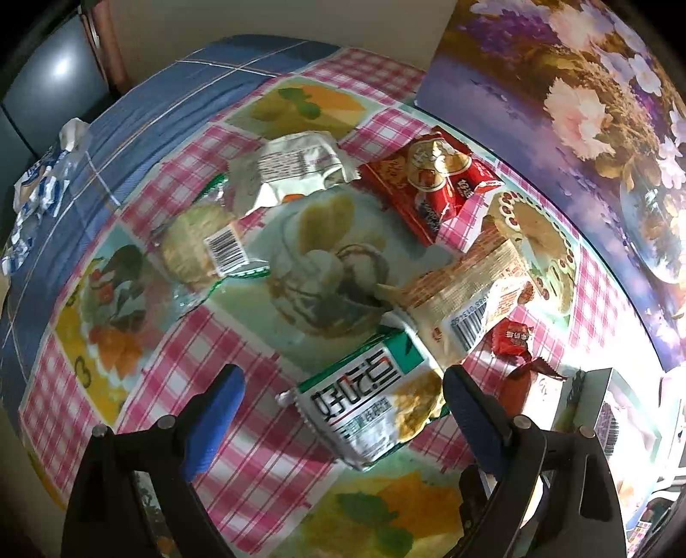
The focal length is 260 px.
Operator: From the camera's point of view, is point (556, 389) or point (339, 120) farther away?
Robot: Point (339, 120)
Operator: Is point (326, 249) more remote from the camera than point (471, 285)?
Robot: Yes
Operator: Let me check the distance from point (516, 407) to the table near (240, 429). Report lengths in inches. Round it. Say it as you would aloud.
Robot: Six inches
